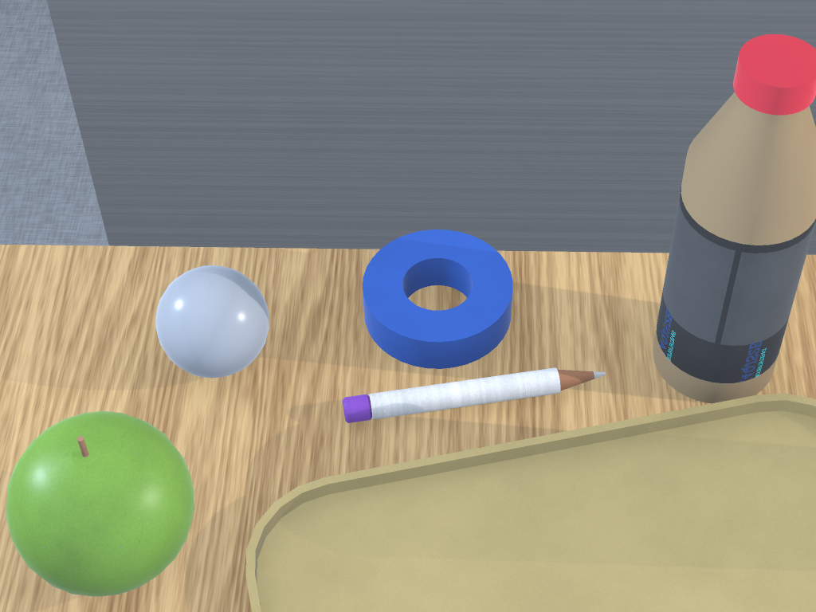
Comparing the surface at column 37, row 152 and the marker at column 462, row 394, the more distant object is the surface at column 37, row 152.
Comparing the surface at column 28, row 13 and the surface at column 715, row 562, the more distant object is the surface at column 28, row 13.
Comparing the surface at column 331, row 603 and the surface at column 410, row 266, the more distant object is the surface at column 410, row 266.
